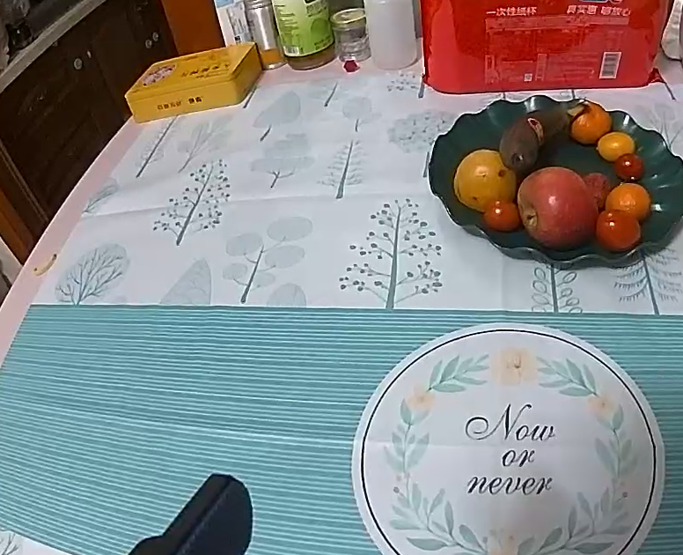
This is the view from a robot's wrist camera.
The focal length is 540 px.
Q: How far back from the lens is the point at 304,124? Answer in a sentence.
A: From the viewpoint of this photo, the point at 304,124 is 622 millimetres away.
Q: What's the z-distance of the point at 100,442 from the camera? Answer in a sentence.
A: Along the camera's viewing axis, the point at 100,442 is 393 millimetres out.
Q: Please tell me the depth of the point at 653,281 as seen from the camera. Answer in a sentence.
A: Looking through the camera, the point at 653,281 is about 378 millimetres away.
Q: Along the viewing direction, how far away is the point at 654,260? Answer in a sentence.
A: The camera sees the point at 654,260 at a depth of 392 millimetres.
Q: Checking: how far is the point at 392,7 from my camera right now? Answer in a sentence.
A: From where the picture was taken, the point at 392,7 is about 619 millimetres away.
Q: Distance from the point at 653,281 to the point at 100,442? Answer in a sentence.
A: The vector from the point at 100,442 to the point at 653,281 has a length of 463 millimetres.
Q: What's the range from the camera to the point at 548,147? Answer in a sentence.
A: The point at 548,147 is at a depth of 503 millimetres.
